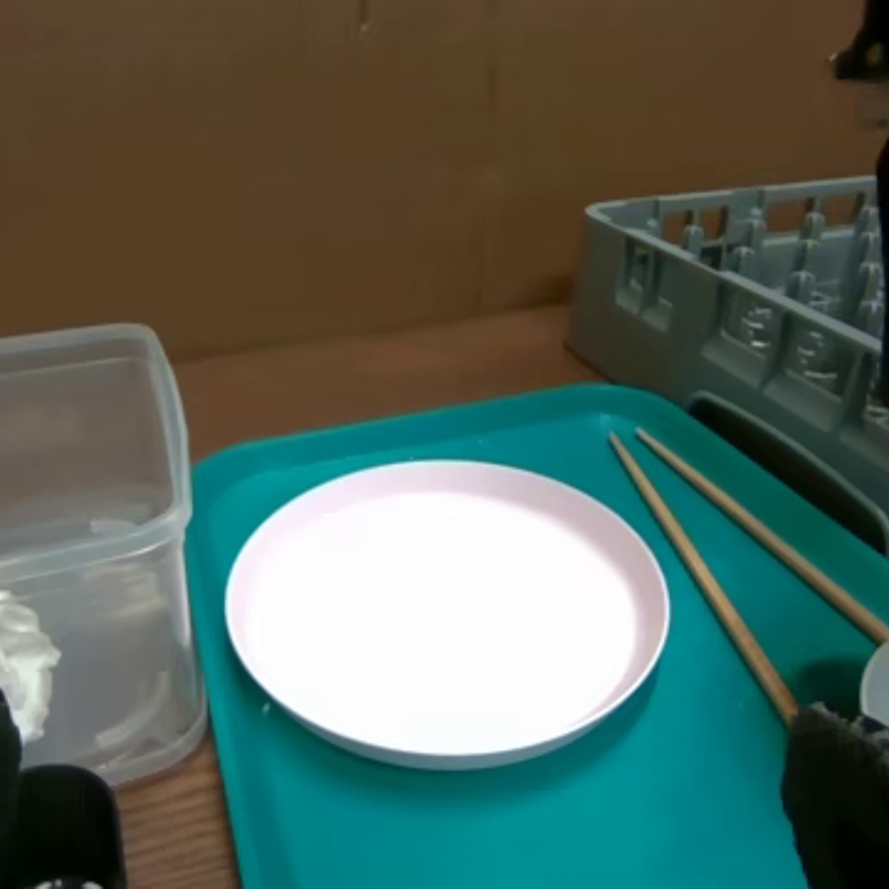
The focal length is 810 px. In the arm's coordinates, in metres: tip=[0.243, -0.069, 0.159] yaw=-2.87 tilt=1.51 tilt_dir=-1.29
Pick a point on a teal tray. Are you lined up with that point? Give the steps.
Teal tray: pixel (640, 811)
Going straight down, the gripper lands: below the image
Offset right in the image ≈ 0.081 m
Offset up in the image ≈ 0.110 m
Image right, in the arm's axes = (cos(yaw), sin(yaw)) = (cos(-2.87), sin(-2.87)) = (-0.963, -0.268)
Image up, in the arm's axes = (-sin(yaw), cos(yaw)) = (0.268, -0.963)
Move = offset right · image right + offset up · image up = 0.081 · (-0.963, -0.268) + 0.110 · (0.268, -0.963) = (-0.049, -0.128) m
Target = tip + move = (0.243, -0.069) + (-0.049, -0.128) = (0.194, -0.197) m
Distance to move = √((-0.049)² + (-0.128)²) = 0.137 m
Lined up (within 0.02 m)? 0.137 ≥ 0.02, so no
